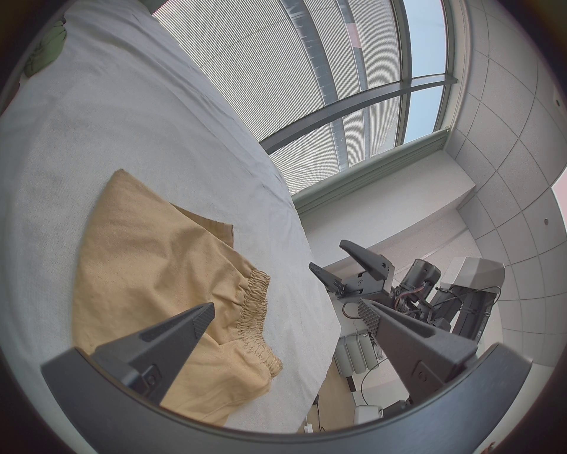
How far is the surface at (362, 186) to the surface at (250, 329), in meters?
2.101 m
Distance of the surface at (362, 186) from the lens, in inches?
72.8 in
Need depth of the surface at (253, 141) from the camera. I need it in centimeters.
92.7 cm
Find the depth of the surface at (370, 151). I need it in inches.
62.5 in
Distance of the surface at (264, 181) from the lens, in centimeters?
72.8 cm
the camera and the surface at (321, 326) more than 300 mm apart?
Yes
